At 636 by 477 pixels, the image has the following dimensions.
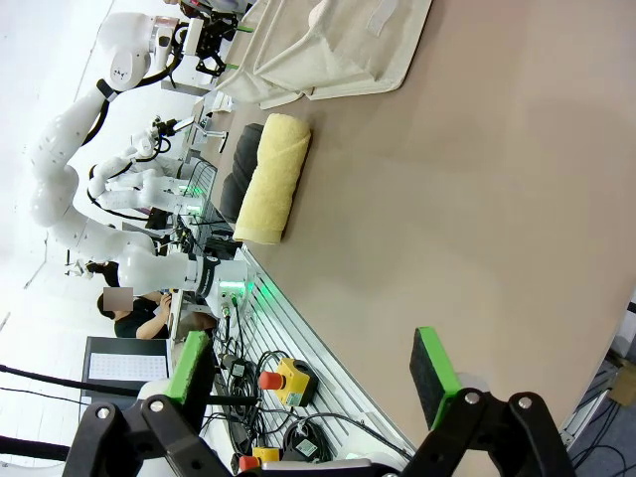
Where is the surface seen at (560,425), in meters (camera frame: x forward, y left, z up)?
(0.181, -0.161, -0.121)

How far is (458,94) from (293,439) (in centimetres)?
67.9

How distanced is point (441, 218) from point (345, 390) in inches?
16.25

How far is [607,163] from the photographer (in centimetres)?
18.7

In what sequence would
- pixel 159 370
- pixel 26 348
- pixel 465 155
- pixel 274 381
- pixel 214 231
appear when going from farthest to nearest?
pixel 26 348, pixel 214 231, pixel 159 370, pixel 274 381, pixel 465 155

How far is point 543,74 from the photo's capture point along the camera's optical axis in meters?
0.24

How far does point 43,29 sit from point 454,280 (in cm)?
609.1

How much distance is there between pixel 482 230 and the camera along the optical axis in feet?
0.90

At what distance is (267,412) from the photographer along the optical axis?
83.4 centimetres

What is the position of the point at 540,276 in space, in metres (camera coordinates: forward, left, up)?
(0.224, -0.157, -0.022)

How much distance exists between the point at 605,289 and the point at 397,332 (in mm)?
200

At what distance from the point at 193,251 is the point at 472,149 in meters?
2.11

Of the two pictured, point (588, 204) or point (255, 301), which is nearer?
point (588, 204)

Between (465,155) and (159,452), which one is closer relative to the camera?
(159,452)

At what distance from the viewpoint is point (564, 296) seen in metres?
0.20

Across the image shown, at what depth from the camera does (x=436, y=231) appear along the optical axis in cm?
31.9

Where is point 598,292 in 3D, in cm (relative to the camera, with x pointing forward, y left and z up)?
(18.2, -18.0, -3.1)

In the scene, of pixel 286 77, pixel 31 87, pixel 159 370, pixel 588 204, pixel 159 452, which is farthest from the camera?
pixel 31 87

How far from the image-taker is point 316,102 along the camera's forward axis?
1.971 feet

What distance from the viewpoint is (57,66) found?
3728 mm

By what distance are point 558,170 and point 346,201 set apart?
0.28m

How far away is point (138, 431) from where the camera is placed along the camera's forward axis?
0.09 metres
